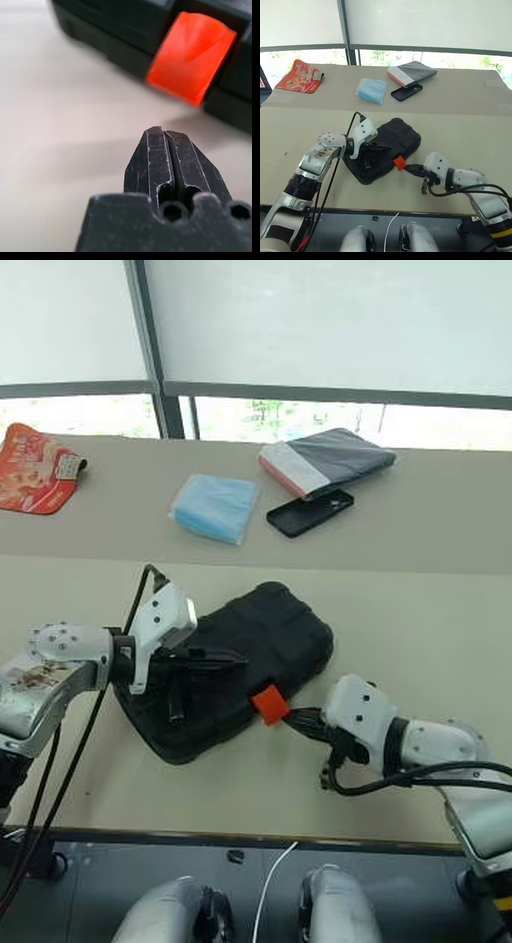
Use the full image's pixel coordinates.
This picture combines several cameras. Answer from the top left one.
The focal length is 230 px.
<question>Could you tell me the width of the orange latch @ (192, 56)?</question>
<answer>approximately 2.6cm</answer>
